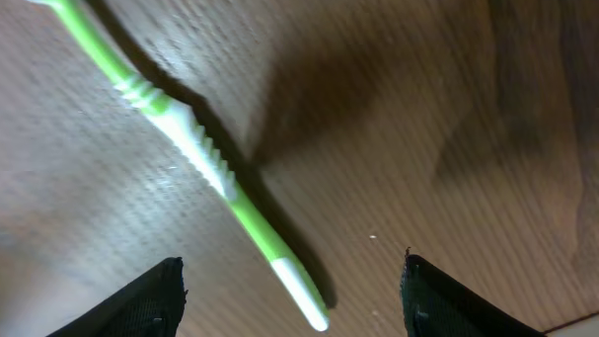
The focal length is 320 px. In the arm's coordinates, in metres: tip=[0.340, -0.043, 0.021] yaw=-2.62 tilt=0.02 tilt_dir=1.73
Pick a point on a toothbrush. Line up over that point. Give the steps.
Toothbrush: at (166, 111)
Where the gripper would land: (284, 205)
Error right in the picture ≈ -0.040 m
Error up in the picture ≈ 0.038 m
Picture right, in the arm's axes = (cos(yaw), sin(yaw)) = (cos(-2.62), sin(-2.62)) = (-0.867, -0.498)
Picture up, in the arm's axes = (-sin(yaw), cos(yaw)) = (0.498, -0.867)
Move = error right × picture right + error up × picture up = -0.040 × (-0.867, -0.498) + 0.038 × (0.498, -0.867) = (0.054, -0.013) m
New position = tip + move = (0.340, -0.043) + (0.054, -0.013) = (0.394, -0.056) m
Distance to move = √(0.054² + (-0.013)²) = 0.056 m
Lined up already (within 0.02 m)? 0.056 ≥ 0.02, so no
